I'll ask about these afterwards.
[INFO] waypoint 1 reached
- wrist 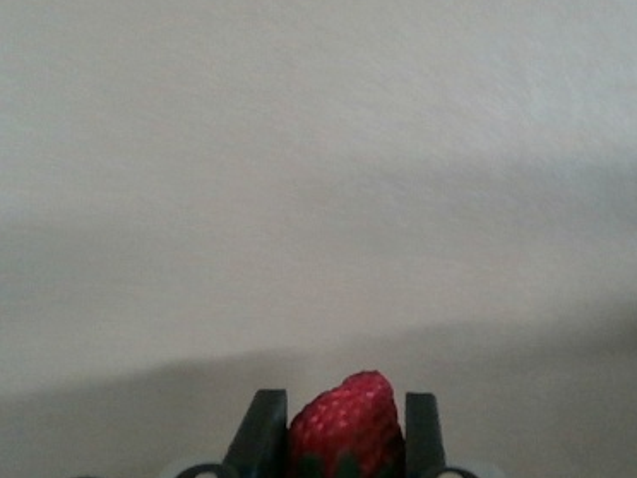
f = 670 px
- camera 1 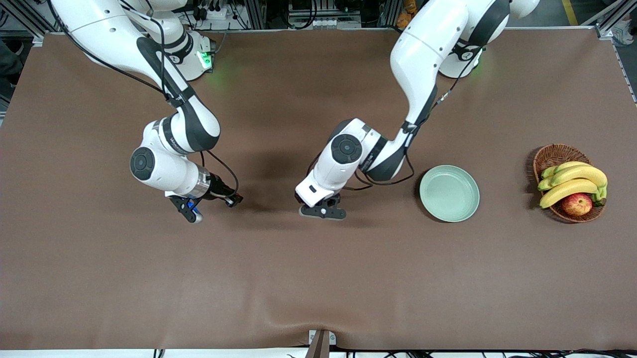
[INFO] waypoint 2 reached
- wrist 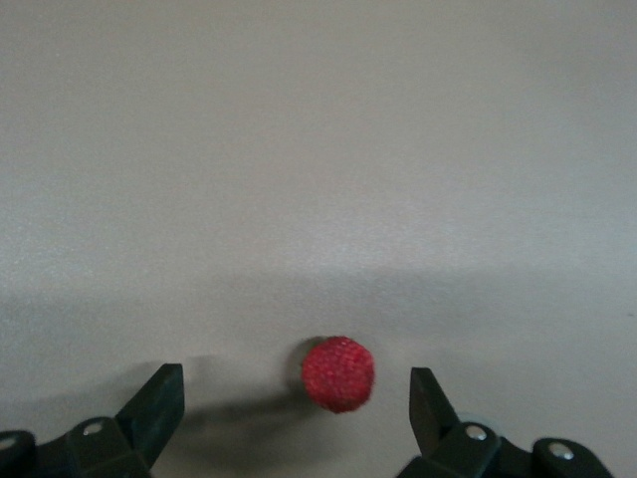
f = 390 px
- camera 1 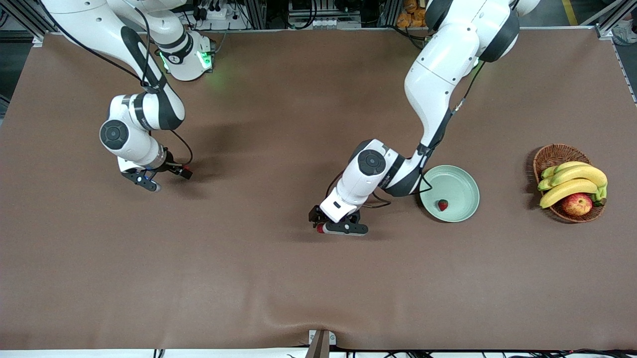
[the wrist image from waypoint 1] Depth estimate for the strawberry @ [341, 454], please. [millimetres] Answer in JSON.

{"answer_mm": 139}

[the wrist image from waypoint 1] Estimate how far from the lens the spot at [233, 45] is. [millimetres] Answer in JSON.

{"answer_mm": 216}

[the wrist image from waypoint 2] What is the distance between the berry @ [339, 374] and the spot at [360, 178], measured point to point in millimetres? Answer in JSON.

{"answer_mm": 93}

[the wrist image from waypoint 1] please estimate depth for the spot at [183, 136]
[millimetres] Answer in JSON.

{"answer_mm": 216}

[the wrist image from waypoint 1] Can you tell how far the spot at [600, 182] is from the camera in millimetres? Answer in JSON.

{"answer_mm": 238}

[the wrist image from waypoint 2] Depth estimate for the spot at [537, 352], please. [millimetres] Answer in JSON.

{"answer_mm": 210}

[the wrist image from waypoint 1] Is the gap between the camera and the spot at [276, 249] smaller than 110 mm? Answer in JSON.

{"answer": false}

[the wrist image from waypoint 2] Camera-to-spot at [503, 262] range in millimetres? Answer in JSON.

{"answer_mm": 210}

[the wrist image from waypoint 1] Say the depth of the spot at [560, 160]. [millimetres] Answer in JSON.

{"answer_mm": 235}

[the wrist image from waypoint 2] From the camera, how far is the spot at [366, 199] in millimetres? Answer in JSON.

{"answer_mm": 192}

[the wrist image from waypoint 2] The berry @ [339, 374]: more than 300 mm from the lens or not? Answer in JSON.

{"answer": false}

